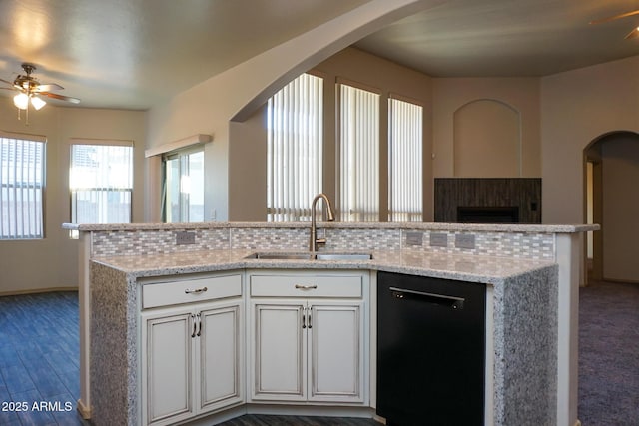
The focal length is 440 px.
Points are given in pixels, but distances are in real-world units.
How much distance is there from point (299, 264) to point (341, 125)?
329 cm

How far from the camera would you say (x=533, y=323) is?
1.95 meters

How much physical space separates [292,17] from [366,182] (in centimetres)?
262

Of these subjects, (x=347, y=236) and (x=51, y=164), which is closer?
(x=347, y=236)

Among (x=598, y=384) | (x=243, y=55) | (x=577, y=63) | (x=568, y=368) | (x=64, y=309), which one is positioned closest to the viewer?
(x=568, y=368)

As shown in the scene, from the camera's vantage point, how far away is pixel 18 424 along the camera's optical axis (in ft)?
7.63

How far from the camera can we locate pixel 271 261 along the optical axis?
234 cm

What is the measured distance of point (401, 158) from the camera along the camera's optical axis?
6.11 metres

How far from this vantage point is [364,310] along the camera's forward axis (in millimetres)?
2312

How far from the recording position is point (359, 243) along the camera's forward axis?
288 cm

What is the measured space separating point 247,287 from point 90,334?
2.88 ft

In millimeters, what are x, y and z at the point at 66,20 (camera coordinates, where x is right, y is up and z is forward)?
(-1955, 1489, 3410)

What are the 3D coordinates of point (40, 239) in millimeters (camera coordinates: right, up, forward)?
(-3946, -381, 6242)

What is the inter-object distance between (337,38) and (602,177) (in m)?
5.85

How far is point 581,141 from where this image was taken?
251 inches

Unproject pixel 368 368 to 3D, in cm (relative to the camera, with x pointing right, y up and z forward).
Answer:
(26, -82, 231)

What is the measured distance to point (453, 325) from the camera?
193 centimetres

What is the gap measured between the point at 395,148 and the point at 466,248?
373 centimetres

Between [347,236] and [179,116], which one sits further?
[179,116]

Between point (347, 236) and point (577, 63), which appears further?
point (577, 63)

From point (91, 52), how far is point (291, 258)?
2.99 m

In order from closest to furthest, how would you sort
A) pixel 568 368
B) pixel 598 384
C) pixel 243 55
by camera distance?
pixel 568 368
pixel 598 384
pixel 243 55

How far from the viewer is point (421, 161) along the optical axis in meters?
6.43
